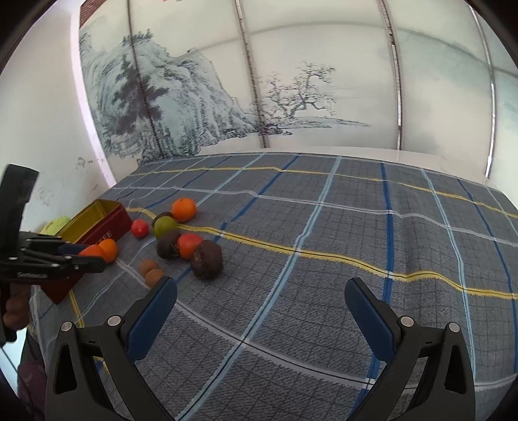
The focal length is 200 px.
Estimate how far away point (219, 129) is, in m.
0.717
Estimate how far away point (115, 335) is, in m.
0.049
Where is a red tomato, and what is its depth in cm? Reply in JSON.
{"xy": [139, 227], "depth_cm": 28.3}
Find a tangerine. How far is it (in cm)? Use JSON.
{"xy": [187, 242], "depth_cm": 22.2}
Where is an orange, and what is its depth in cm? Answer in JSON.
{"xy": [184, 208], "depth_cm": 29.7}
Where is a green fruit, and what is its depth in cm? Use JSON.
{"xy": [164, 224], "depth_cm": 25.7}
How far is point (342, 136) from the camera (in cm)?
59.4
